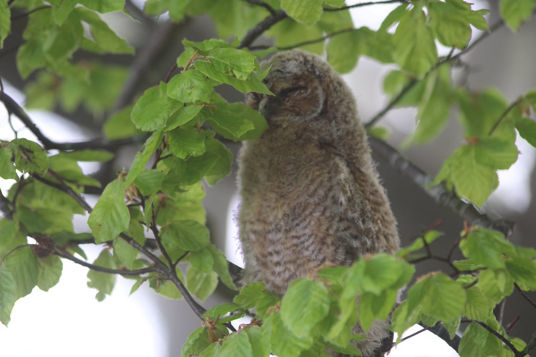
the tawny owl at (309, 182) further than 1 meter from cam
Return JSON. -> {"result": false}
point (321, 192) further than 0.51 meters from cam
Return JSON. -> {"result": true}
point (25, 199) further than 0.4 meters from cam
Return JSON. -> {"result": true}
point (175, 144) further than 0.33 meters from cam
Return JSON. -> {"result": true}
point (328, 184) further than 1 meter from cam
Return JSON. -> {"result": false}
